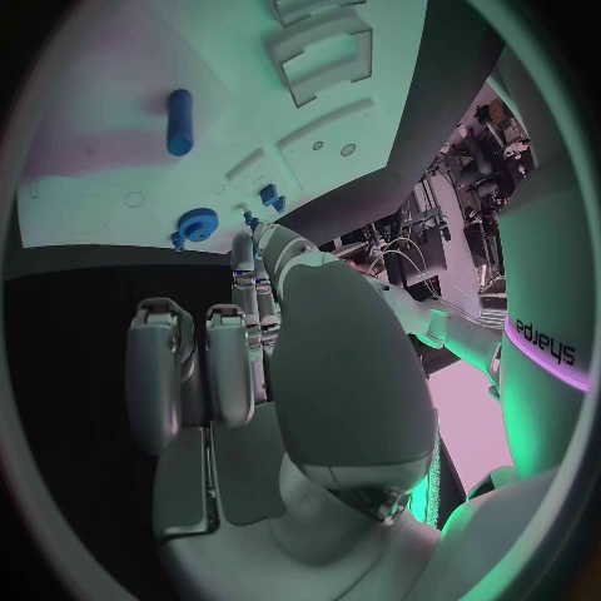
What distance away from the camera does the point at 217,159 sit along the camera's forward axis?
0.141m

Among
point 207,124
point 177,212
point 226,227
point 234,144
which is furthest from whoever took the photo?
point 226,227

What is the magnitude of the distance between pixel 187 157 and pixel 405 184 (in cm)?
49.2

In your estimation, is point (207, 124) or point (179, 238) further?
point (179, 238)

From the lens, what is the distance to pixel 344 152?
0.190 meters

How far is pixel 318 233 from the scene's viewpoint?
1.786 ft

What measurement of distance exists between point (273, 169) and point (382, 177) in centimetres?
26.1

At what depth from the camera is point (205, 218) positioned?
0.208m

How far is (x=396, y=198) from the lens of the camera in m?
0.448

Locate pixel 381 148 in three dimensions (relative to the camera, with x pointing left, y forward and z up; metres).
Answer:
(-0.133, 0.203, 0.190)

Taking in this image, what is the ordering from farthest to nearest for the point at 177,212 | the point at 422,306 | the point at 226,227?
the point at 422,306, the point at 226,227, the point at 177,212

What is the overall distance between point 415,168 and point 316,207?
0.250m

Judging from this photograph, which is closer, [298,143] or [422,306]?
[298,143]

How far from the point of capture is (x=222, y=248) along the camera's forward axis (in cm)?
34.9

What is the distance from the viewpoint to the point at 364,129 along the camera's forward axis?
157 mm

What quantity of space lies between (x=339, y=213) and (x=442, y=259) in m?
1.424

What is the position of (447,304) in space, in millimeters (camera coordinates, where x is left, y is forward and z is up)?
(-448, 378, -11)

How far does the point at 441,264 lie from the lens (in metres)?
1.191

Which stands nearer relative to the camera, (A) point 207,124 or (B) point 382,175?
(A) point 207,124

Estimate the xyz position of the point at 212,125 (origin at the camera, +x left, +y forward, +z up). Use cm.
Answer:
(7.1, 10.4, 11.9)

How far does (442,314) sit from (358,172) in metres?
0.394

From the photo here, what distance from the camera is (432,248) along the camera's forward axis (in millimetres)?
1207

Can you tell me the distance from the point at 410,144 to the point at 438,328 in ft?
1.292
